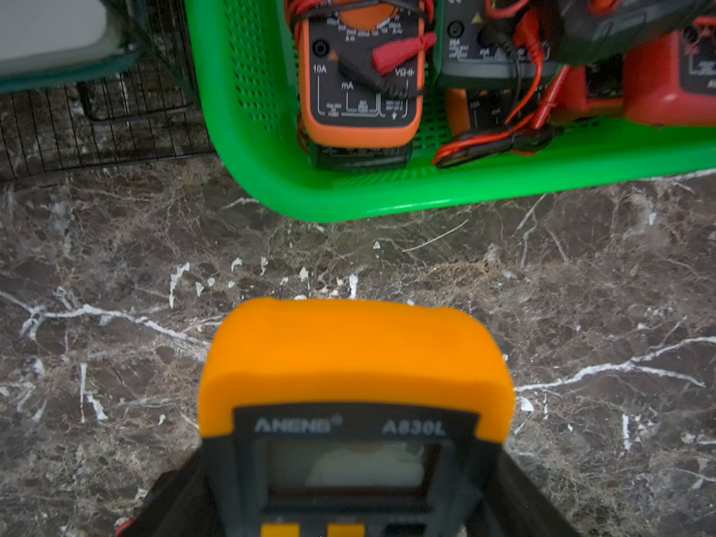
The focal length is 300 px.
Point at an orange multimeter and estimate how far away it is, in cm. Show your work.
Pixel: (354, 116)
Edge pixels: (299, 74), (424, 74)
Size in pixels = 424 - 299 = 125 px
Real size ≈ 7.5 cm
Distance from the camera = focal length * real size / size in pixels = 300 * 7.5 / 125 = 18.0 cm
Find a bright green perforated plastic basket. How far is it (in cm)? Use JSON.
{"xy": [240, 36], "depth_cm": 19.2}
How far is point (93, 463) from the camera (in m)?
0.288
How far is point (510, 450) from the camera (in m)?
0.310
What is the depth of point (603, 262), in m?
0.291
